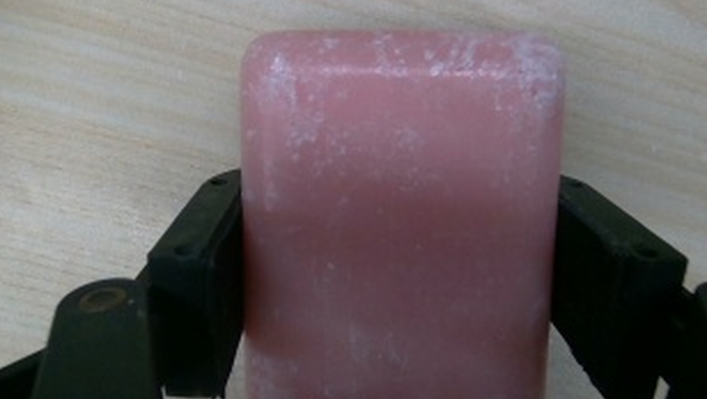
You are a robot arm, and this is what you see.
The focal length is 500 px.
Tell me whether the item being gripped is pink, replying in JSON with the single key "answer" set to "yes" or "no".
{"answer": "yes"}
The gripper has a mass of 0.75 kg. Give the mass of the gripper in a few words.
0.75 kg
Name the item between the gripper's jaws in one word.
Soap
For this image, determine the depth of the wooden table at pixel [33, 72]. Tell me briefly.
Close to 10.7 centimeters.
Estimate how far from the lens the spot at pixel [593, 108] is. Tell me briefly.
About 10.4 centimeters from the camera.
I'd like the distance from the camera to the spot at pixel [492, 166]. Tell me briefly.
Looks like 7.3 centimeters.
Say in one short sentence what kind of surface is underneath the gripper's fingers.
The gripper's fingers are above a light wooden surface.
